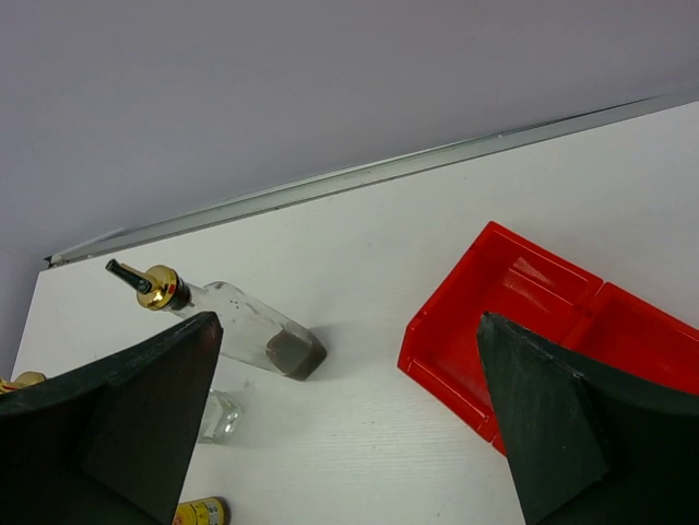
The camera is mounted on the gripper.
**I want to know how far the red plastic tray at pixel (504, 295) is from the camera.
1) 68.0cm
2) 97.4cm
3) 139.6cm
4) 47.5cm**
4) 47.5cm

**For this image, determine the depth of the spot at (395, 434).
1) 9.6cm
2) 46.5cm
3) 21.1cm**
2) 46.5cm

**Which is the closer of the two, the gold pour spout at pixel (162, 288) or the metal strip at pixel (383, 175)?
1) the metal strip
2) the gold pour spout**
2) the gold pour spout

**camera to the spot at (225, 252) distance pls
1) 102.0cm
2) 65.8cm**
2) 65.8cm

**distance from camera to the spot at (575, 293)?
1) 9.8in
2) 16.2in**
2) 16.2in

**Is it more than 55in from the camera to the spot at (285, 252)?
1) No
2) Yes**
1) No

